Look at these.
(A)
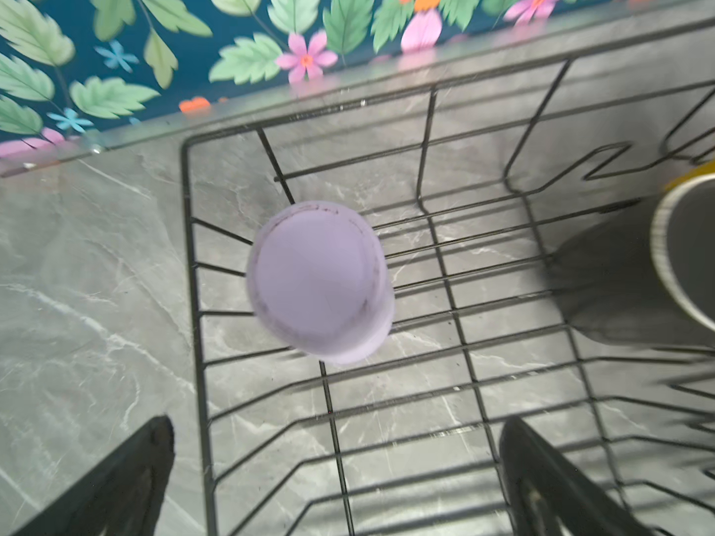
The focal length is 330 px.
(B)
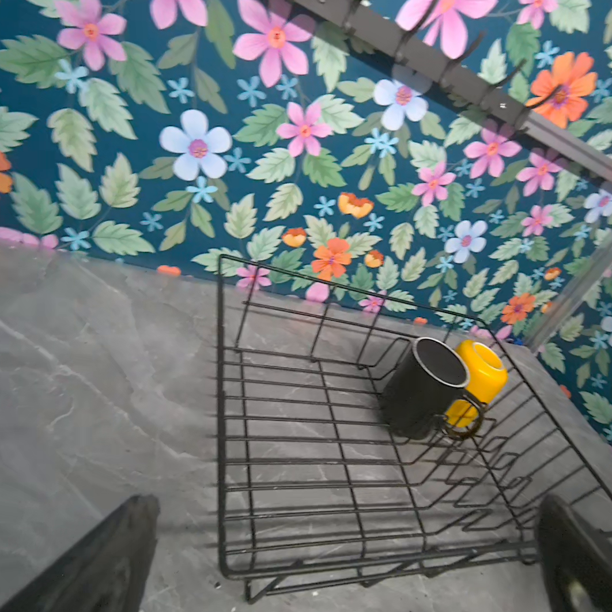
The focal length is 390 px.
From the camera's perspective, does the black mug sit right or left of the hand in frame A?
Right
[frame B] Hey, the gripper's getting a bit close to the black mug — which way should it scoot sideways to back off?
Left
